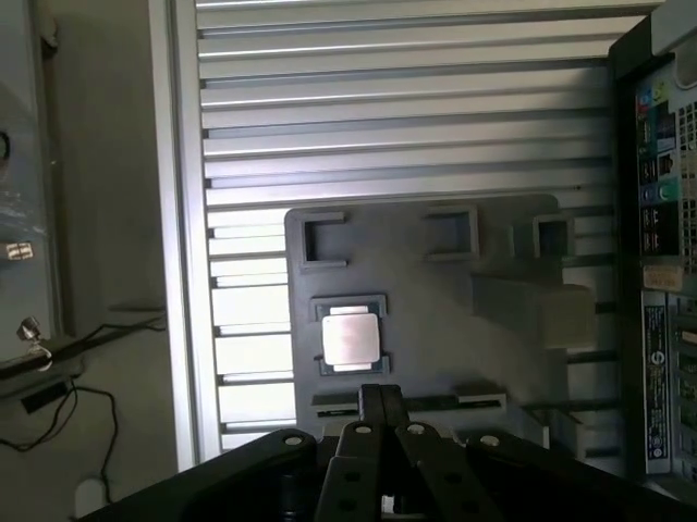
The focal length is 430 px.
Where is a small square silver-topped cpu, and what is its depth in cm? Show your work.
Location: (350, 336)
Edge pixels: (322, 341), (378, 337)
Span in pixels = √((378 − 322)² + (341 − 337)²) = 56 px
Real span ≈ 4.1 cm
Distance from the camera = focal length × real span ÷ span in pixels = 430 × 4.1 ÷ 56 = 31.5 cm
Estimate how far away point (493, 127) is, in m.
0.337
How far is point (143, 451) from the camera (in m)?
1.160
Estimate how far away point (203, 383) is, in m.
0.340
